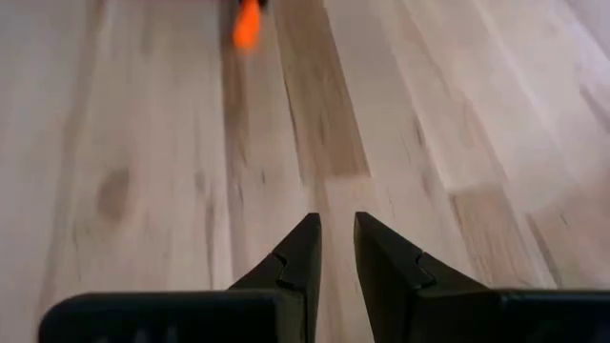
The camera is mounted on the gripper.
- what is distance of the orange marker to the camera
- 23.6 cm
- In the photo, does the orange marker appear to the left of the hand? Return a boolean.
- true
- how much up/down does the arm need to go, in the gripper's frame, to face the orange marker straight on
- 7.4 cm up
